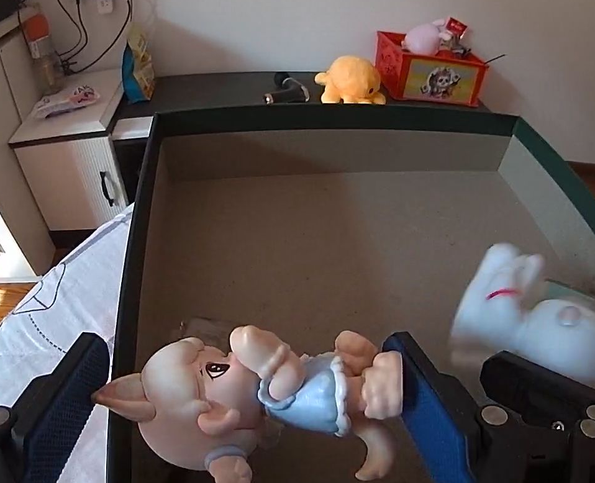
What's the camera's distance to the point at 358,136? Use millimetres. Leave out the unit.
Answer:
253
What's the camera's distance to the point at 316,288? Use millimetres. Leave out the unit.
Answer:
203
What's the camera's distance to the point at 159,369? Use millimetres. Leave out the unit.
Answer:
91
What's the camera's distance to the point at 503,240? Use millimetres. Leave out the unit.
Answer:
245
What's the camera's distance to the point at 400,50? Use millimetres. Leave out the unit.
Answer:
1008
